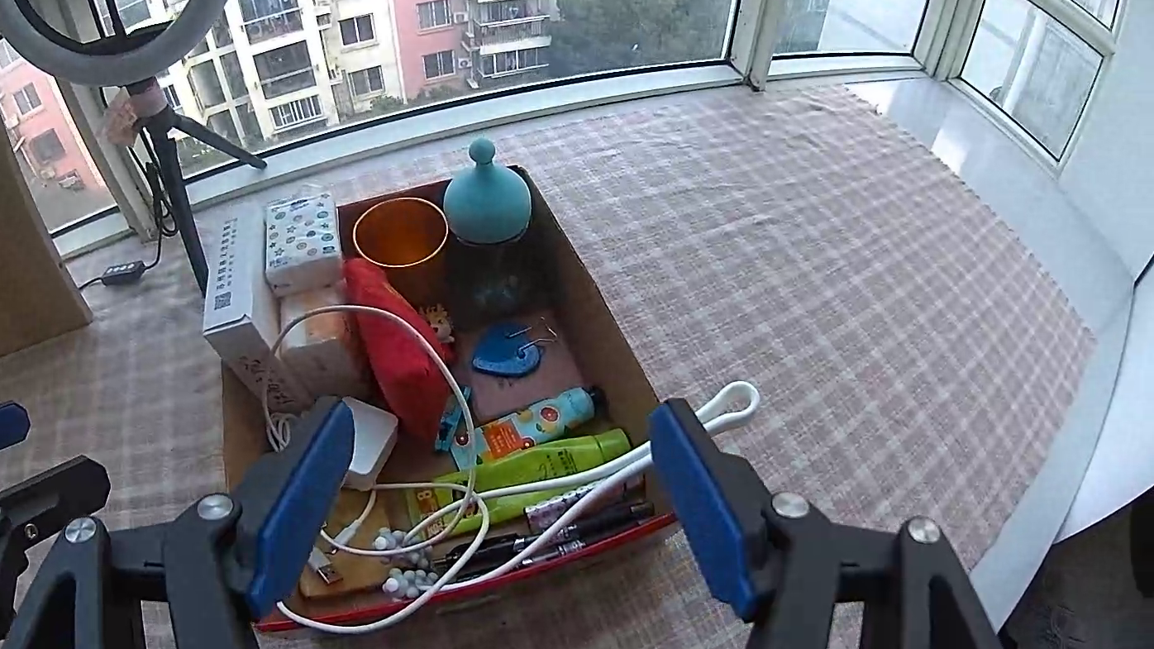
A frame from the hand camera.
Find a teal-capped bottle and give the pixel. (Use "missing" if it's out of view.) column 486, row 205
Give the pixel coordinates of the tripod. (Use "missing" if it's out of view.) column 168, row 156
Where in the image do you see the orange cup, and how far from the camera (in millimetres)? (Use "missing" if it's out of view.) column 399, row 238, 411 mm
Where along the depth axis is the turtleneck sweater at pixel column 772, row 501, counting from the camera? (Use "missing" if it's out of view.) missing
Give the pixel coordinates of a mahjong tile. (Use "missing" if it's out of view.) missing
